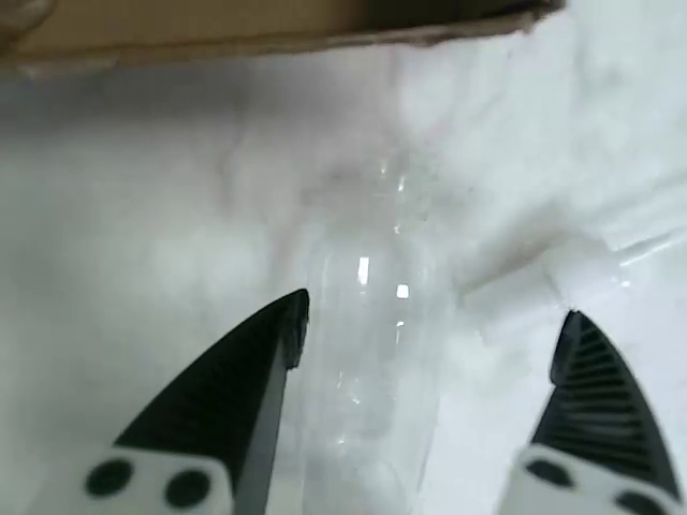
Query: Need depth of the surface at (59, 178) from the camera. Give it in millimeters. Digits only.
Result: 153
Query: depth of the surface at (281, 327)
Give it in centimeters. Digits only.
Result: 12.2
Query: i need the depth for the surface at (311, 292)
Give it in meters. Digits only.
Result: 0.163
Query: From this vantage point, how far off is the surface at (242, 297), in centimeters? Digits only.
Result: 16.5
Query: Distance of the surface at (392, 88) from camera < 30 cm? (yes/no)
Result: yes
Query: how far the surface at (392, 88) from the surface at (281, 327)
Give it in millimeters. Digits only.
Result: 75
